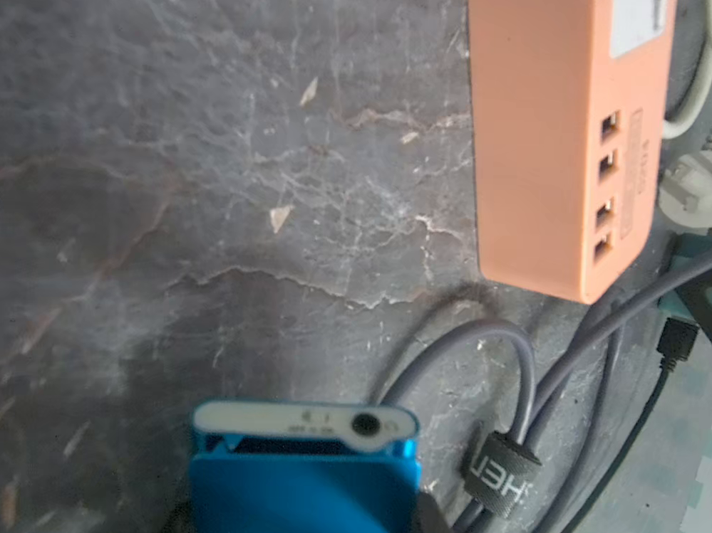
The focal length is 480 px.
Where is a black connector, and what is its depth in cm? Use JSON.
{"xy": [680, 333], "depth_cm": 27.8}
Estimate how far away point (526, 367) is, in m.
0.154
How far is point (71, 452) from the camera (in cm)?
8.1
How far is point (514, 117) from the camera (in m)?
0.123
